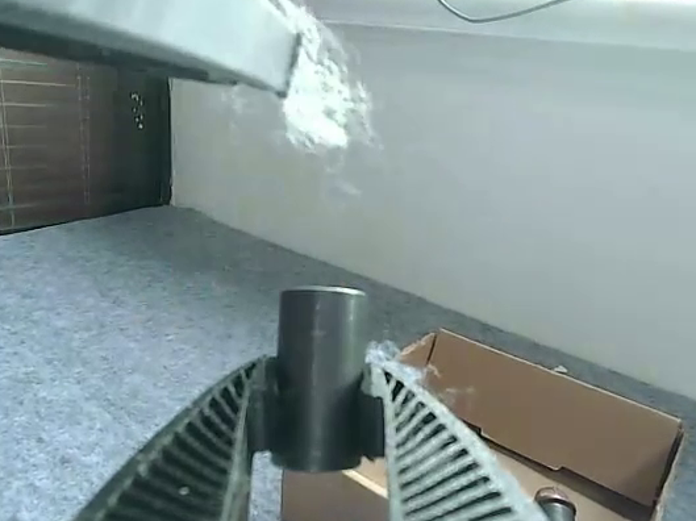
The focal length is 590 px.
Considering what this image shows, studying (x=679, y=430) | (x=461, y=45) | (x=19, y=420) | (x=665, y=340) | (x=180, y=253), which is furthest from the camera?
(x=180, y=253)

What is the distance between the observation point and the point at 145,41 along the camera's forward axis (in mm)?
91

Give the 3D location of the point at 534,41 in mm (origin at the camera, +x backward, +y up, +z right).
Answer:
(-451, 167, 142)

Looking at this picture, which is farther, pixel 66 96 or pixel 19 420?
pixel 66 96

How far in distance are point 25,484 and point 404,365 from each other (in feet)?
0.707

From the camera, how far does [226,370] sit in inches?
16.73

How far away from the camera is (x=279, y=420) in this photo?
0.116 metres

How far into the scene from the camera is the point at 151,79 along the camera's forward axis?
730mm

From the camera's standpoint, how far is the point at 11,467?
319 millimetres

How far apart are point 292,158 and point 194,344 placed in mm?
260

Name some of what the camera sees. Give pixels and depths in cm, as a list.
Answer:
- sleeve [321, 379]: 11.4 cm

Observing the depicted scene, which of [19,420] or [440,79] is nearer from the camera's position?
[19,420]

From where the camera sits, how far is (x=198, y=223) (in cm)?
73.6

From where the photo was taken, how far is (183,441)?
3.71 inches

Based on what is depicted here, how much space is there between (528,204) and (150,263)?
37.0 centimetres

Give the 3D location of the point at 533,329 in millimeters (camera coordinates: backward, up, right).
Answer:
(-507, -59, 159)

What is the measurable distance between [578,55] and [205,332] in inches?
13.90

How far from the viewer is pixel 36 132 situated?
657mm
